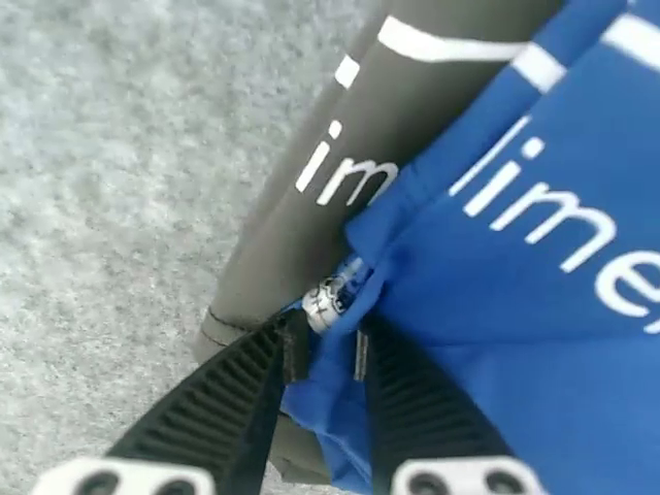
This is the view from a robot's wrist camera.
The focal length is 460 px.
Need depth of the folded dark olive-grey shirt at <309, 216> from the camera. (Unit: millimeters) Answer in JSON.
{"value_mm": 103}
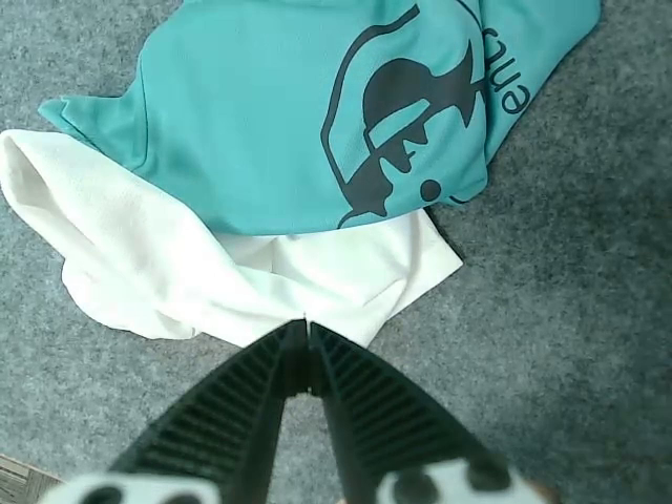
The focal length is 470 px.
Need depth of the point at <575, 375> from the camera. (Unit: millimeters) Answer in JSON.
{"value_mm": 236}
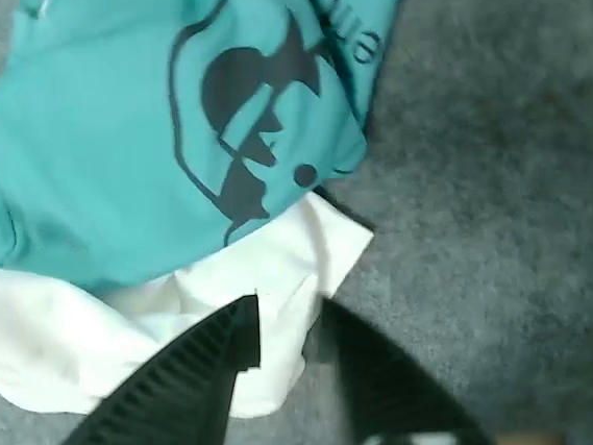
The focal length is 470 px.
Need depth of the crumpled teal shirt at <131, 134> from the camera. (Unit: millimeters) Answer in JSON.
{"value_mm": 199}
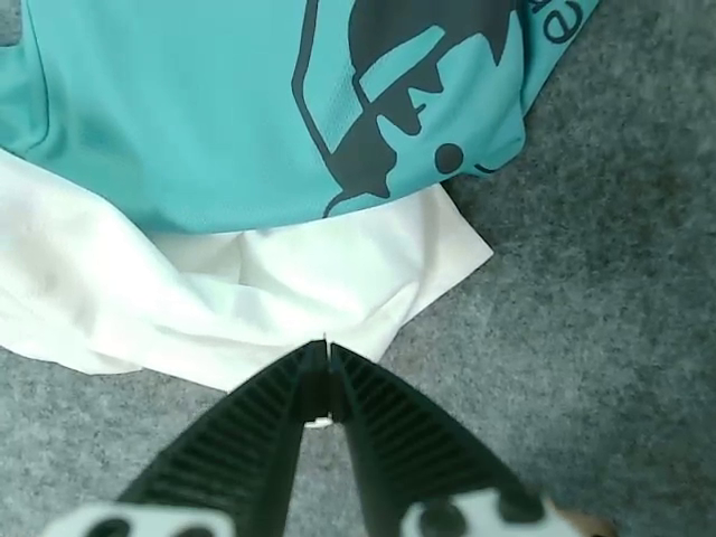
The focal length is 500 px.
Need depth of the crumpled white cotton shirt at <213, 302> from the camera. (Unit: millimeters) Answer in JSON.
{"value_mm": 162}
